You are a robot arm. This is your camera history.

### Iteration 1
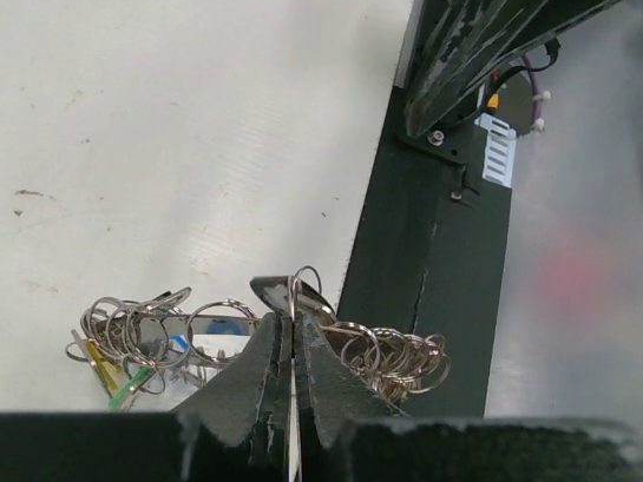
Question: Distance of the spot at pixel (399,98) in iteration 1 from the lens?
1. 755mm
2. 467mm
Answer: 2


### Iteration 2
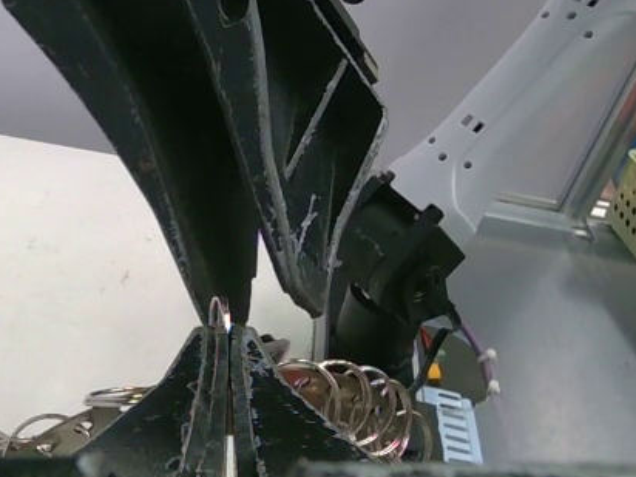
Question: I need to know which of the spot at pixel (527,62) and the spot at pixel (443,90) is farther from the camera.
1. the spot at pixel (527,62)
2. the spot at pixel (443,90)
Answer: 2

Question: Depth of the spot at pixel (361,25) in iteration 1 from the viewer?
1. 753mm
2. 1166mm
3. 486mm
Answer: 3

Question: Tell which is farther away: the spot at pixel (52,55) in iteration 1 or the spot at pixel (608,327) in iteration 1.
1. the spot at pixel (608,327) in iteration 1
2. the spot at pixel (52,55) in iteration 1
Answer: 1

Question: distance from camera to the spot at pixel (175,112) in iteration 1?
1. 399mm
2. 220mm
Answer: 1

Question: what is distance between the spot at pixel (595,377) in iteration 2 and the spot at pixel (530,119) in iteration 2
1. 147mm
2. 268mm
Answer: 2

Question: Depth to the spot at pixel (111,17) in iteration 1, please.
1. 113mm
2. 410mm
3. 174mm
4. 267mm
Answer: 2

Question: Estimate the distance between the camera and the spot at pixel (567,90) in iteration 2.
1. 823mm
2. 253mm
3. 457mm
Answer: 3

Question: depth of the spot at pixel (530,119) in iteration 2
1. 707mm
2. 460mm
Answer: 2

